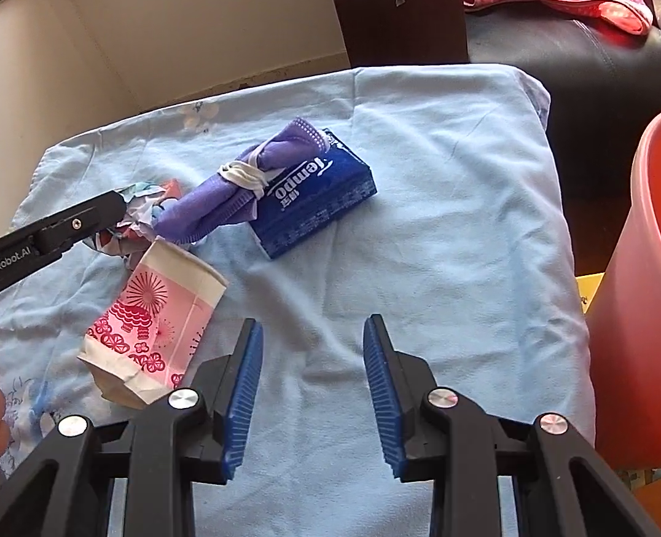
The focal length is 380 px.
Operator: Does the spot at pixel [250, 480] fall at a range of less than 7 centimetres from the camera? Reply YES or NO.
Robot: NO
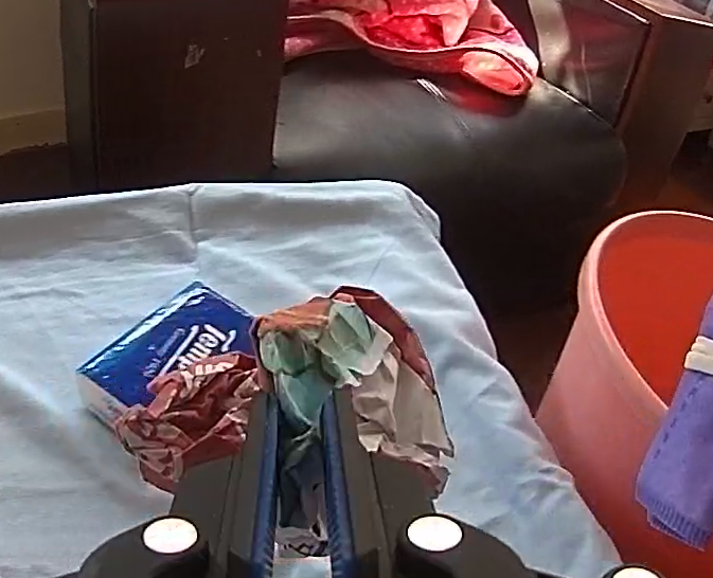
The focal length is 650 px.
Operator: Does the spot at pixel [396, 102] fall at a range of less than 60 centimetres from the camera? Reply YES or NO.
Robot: NO
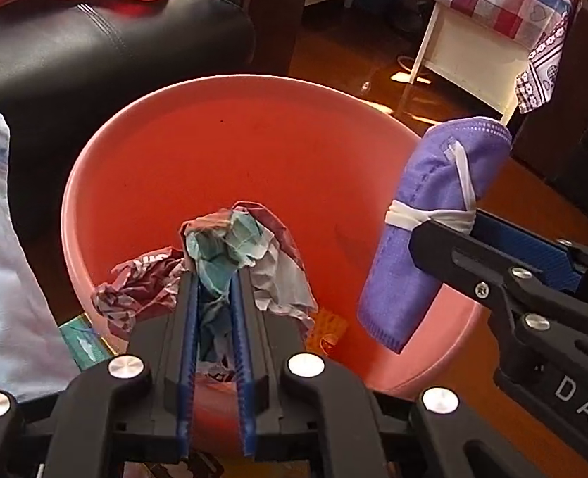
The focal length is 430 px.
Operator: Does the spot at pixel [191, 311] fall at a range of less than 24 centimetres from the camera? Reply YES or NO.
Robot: YES
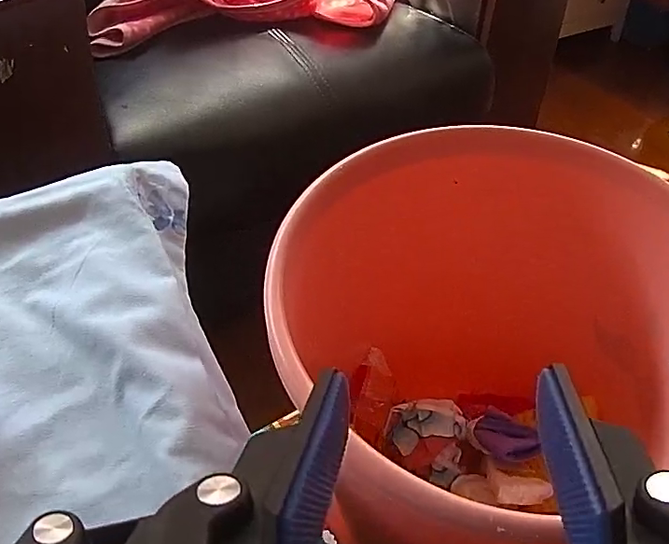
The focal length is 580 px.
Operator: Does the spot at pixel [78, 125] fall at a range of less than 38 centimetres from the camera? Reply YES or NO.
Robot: NO
